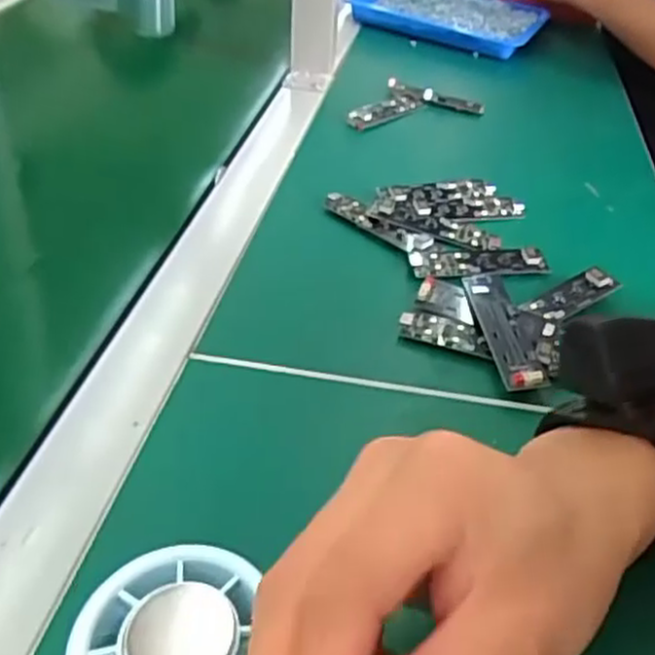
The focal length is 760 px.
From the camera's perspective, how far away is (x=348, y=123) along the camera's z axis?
0.634 m

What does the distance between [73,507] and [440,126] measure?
0.453 metres

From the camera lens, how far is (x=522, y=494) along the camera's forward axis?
21.6 centimetres

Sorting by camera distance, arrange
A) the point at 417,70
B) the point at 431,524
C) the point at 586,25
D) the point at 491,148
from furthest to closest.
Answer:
the point at 586,25
the point at 417,70
the point at 491,148
the point at 431,524

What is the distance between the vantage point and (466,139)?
0.647 metres

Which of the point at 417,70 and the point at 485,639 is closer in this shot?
the point at 485,639

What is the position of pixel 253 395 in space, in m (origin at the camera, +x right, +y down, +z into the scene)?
(-0.035, 0.032, 0.388)

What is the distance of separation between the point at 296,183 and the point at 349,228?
70mm

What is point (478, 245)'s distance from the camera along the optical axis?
0.500 m

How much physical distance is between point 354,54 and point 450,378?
48.1cm

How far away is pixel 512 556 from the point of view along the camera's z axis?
0.207 m

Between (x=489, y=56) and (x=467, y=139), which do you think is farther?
(x=489, y=56)

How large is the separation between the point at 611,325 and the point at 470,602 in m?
0.109

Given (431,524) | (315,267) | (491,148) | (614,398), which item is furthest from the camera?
(491,148)

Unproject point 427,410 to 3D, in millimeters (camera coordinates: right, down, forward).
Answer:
(51, 41, 385)

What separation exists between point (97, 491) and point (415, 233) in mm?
252

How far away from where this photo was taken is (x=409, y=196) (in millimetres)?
526

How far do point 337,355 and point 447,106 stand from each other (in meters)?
0.364

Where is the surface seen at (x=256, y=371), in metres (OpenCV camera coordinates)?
(-0.035, 0.021, 0.401)

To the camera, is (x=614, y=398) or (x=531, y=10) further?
(x=531, y=10)

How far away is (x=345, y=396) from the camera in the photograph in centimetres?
39.2

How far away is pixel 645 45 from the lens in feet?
2.773

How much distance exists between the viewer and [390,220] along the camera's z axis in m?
0.506
